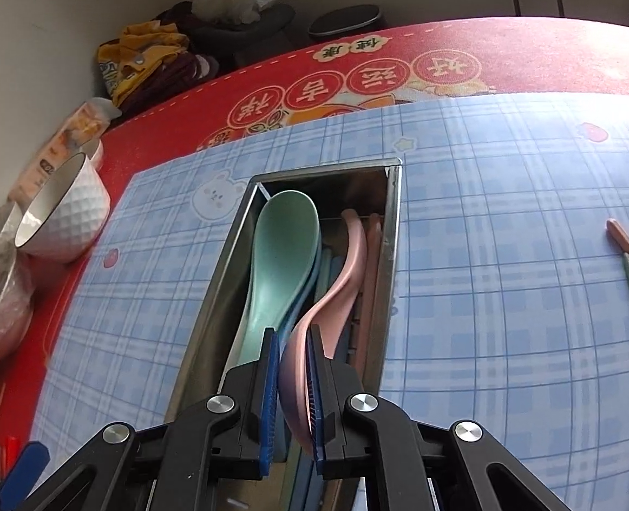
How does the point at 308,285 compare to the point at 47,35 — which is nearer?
the point at 308,285

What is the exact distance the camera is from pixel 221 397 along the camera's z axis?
0.08m

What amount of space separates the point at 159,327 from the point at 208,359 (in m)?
0.09

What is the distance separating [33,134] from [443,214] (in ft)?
2.77

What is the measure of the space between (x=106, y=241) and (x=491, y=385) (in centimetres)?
37.6

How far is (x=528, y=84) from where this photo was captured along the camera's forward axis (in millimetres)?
226

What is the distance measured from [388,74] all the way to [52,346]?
45.3 cm

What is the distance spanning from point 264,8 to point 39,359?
37.49 inches

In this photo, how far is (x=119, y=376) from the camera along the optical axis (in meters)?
0.21

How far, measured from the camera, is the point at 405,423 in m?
0.07

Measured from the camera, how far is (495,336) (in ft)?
0.47

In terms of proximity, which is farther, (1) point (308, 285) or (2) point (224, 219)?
(2) point (224, 219)

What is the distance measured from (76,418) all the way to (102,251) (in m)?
0.18

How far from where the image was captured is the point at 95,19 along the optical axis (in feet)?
2.11

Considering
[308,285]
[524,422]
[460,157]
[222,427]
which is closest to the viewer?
[222,427]

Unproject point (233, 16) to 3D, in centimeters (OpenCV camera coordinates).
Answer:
(-21.6, -68.0, 75.2)

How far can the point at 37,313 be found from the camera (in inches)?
12.44

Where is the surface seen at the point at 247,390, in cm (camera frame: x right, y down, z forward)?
(-1.8, 3.7, 8.5)

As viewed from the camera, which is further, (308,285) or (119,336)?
(119,336)

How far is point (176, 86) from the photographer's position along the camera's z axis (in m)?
0.63

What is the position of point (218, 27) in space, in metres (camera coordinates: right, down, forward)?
(-0.253, -0.641, 0.750)

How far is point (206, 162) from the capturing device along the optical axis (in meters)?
0.32

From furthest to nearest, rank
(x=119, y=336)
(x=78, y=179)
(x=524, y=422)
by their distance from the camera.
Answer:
(x=78, y=179) → (x=119, y=336) → (x=524, y=422)
